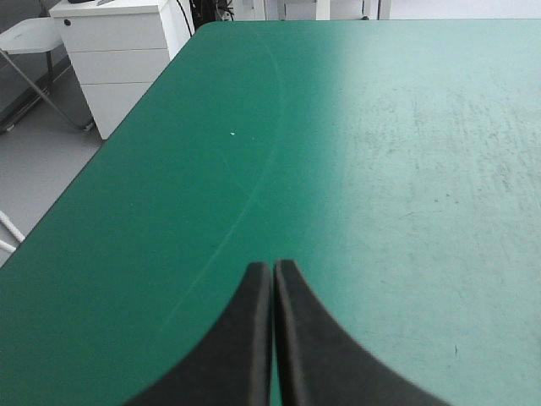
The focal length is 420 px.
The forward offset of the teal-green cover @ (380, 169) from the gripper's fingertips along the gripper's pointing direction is 29.4 centimetres.
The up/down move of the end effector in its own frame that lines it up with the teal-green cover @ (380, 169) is 6.4 centimetres down.
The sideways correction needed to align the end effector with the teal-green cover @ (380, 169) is 11.4 centimetres to the right.
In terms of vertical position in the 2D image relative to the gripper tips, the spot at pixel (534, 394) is further down.
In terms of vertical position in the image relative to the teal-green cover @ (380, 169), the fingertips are further down.
